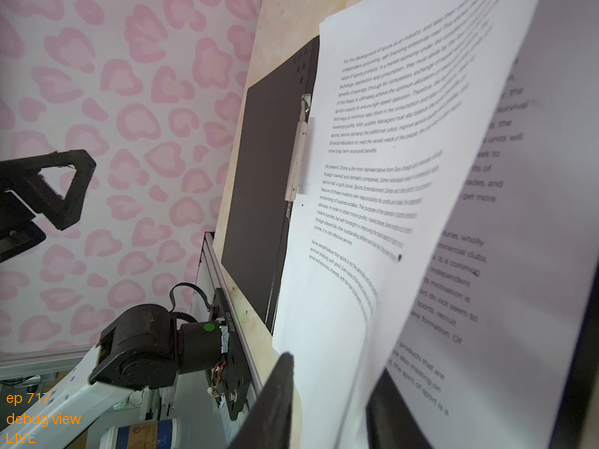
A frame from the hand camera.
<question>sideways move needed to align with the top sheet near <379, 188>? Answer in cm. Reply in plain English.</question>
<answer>3.7 cm right, approximately.</answer>
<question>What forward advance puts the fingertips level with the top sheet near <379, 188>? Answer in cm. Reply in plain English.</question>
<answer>Still 10.0 cm.</answer>
